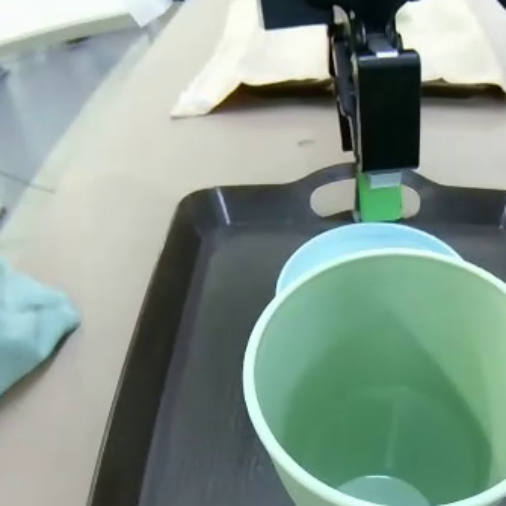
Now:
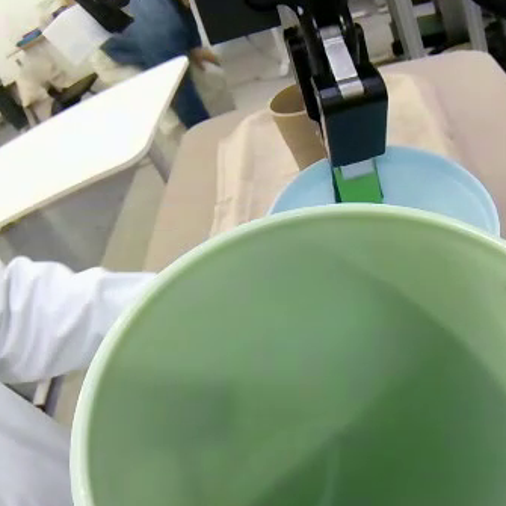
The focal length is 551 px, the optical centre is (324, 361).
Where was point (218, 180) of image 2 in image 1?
[226, 25]
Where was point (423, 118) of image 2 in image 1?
[461, 15]
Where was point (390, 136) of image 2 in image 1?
[422, 23]
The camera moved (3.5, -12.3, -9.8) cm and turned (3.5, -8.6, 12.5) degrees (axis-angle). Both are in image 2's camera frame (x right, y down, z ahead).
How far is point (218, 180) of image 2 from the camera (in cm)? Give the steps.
In image 1: (226, 25)
Lens distortion: too large to triangulate
Depth by eye: about 82.1 cm
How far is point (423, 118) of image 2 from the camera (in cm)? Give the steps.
In image 1: (461, 15)
Lens distortion: too large to triangulate
Depth by eye: about 73.0 cm
